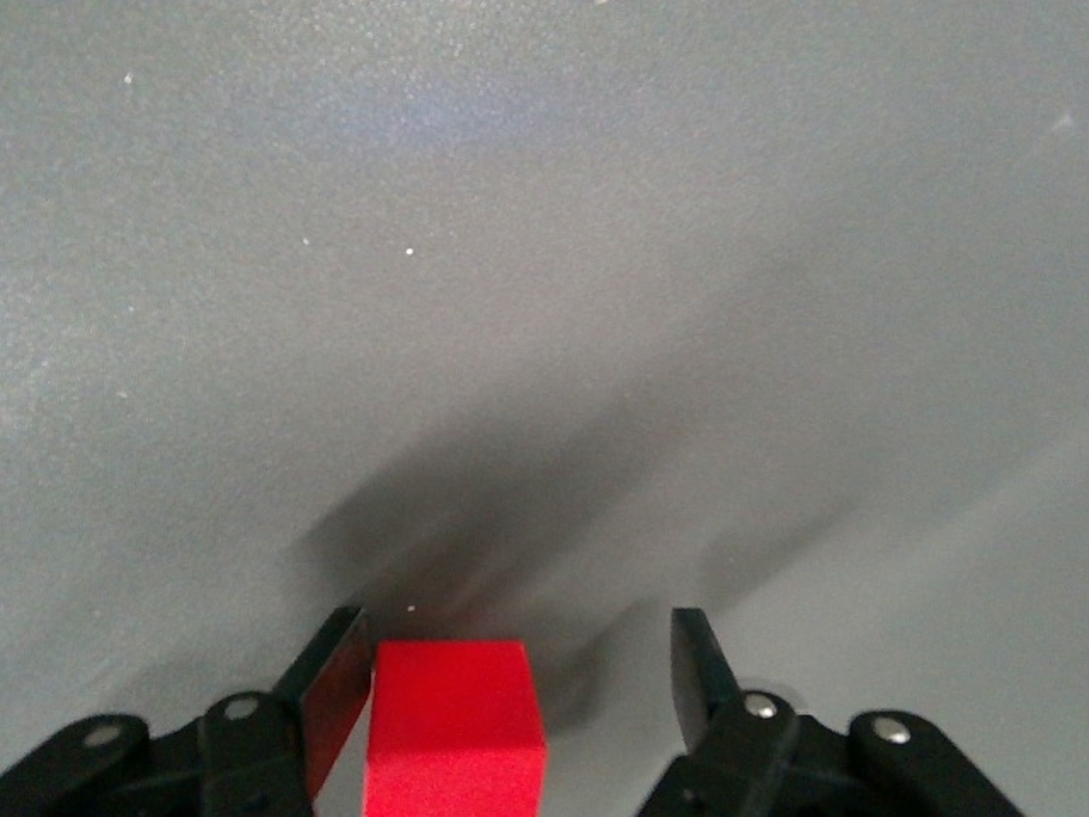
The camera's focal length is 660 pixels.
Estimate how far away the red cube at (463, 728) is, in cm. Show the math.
True size ≈ 3.3 cm
Opposite edges: (370, 728), (543, 728)
Size in pixels = 543 - 370 = 173 px
Depth = focal length · true size / size in pixels = 660 · 3.3 / 173 = 12.6 cm
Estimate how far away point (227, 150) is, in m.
0.12
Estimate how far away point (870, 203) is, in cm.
14.9
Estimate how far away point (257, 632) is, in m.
0.15
